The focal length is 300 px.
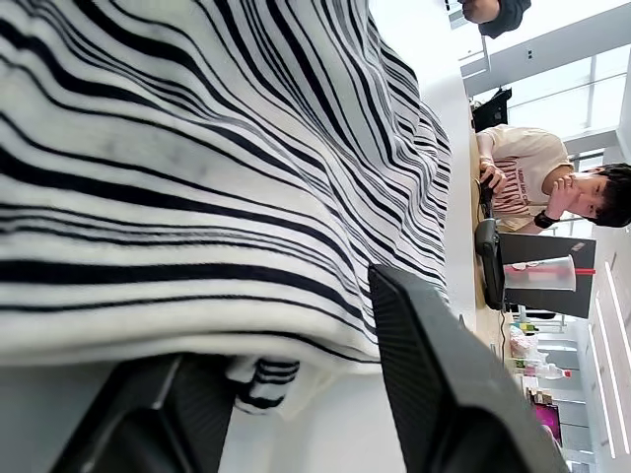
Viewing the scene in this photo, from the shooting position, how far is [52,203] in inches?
2.41

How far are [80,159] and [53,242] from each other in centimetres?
1.9

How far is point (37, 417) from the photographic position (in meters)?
0.060

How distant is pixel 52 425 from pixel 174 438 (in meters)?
0.027

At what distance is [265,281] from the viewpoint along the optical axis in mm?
70

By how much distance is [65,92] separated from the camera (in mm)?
66

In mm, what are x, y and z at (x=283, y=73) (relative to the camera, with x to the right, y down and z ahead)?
(-10, -63, 105)

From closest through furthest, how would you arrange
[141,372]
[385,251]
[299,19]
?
1. [141,372]
2. [299,19]
3. [385,251]

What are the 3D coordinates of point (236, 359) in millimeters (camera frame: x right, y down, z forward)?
(-18, 25, 70)

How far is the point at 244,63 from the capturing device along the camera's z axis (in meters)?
0.092

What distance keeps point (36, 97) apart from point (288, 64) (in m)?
0.073

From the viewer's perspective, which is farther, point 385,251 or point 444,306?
point 385,251

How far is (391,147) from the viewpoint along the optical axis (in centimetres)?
16.2

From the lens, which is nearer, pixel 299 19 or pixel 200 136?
pixel 200 136

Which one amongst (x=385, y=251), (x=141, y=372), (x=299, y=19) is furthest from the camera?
(x=385, y=251)

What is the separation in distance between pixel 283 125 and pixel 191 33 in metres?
0.039

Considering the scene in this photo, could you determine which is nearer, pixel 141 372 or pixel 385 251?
pixel 141 372

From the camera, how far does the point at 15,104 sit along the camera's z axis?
6.0cm

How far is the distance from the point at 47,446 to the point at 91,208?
5.1cm

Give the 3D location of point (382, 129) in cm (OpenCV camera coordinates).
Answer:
(3.4, -6.2, 15.0)

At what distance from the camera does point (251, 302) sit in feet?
0.218

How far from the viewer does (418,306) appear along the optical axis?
67 mm

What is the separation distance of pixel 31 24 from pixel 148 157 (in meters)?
0.037
